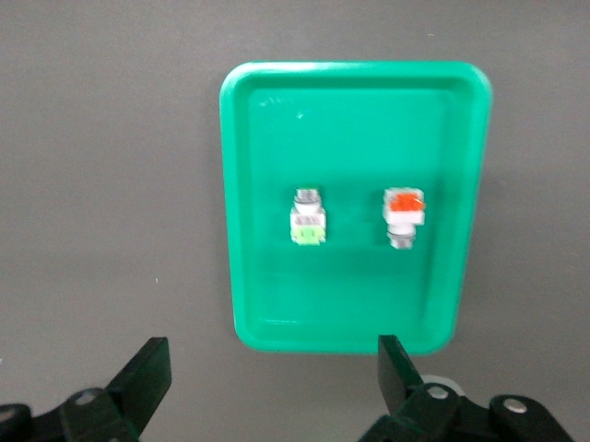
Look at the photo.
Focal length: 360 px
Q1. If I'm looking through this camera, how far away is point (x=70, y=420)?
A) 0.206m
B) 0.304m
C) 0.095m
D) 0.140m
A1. C

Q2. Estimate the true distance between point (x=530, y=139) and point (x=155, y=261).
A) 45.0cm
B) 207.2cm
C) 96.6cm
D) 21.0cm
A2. A

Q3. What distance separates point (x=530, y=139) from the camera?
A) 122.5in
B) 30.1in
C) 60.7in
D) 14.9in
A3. D

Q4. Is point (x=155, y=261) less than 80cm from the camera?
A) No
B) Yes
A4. B

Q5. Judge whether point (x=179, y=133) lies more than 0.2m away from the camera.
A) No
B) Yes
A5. B

